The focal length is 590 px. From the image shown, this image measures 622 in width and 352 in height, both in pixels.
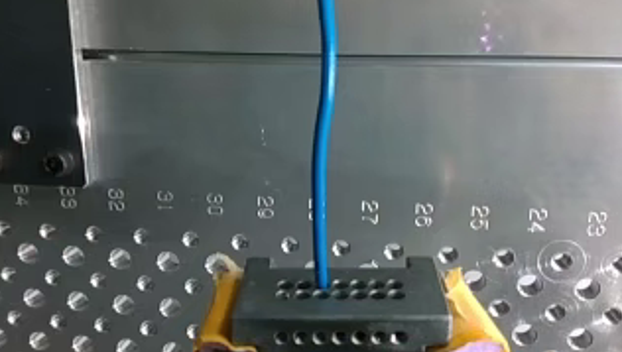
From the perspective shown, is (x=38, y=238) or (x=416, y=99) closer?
(x=416, y=99)

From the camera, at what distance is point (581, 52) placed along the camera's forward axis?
0.196 meters

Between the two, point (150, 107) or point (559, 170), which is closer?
point (559, 170)

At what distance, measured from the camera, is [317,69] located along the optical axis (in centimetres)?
21.2

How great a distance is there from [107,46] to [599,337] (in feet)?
0.693

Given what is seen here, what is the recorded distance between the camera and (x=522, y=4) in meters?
0.196

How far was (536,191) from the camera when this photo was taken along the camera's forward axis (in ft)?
0.682

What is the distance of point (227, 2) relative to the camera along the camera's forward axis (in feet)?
0.696

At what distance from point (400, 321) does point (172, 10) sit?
155 millimetres

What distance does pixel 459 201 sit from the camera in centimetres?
21.3

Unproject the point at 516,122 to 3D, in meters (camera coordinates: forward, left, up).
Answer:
(0.204, -0.071, 0.018)

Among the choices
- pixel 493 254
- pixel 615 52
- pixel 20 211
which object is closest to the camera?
pixel 615 52

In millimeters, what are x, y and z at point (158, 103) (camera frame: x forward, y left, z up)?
(225, 57, 27)

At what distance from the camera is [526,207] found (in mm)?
210

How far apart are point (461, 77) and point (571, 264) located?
7.9cm

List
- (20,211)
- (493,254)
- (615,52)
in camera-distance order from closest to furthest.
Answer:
(615,52) < (493,254) < (20,211)

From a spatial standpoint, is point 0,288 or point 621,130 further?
point 0,288

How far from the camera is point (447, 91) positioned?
0.206 metres

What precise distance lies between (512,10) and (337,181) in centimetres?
8.3

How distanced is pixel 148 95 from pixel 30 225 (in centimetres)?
7.6

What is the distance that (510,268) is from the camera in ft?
0.706

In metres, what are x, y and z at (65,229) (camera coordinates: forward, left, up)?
(0.243, 0.099, -0.022)
